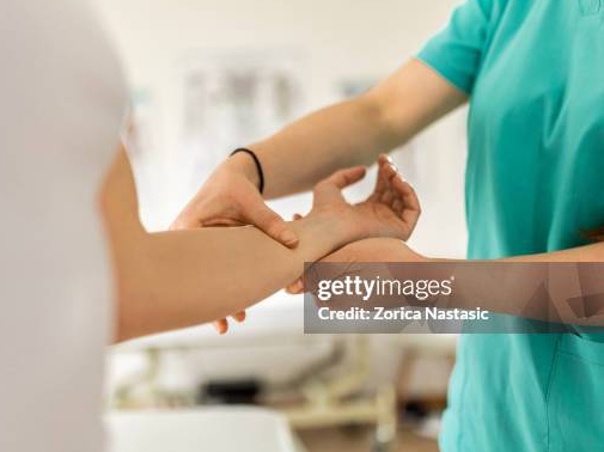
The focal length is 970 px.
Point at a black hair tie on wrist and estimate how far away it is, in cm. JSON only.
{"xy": [256, 162], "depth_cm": 107.3}
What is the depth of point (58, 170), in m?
0.67
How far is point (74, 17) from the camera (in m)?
0.68
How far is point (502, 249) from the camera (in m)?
1.00
